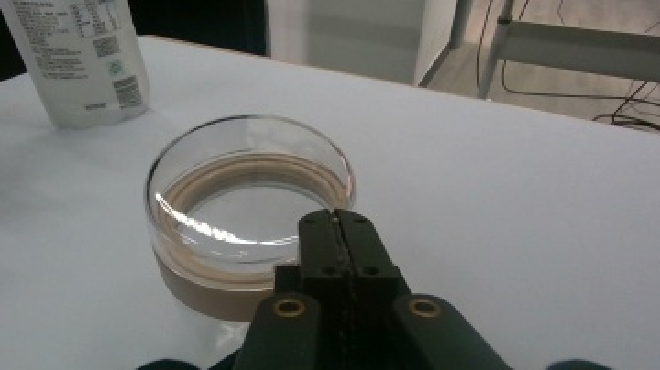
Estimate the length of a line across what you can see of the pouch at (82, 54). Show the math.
True size ≈ 9.9 cm
Opposite edges: (28, 69), (136, 41)
Size in pixels = sqrt((136 - 28)^2 + (69 - 41)^2) = 112 px
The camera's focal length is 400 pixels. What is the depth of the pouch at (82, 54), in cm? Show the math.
Distance = focal length * true size / size in pixels = 400 * 9.9 / 112 = 35.4 cm
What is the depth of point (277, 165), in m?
0.168
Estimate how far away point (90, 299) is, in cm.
23.9
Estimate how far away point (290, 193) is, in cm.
16.6
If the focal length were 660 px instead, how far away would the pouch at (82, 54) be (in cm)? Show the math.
Distance = focal length * true size / size in pixels = 660 * 9.9 / 112 = 58.3 cm
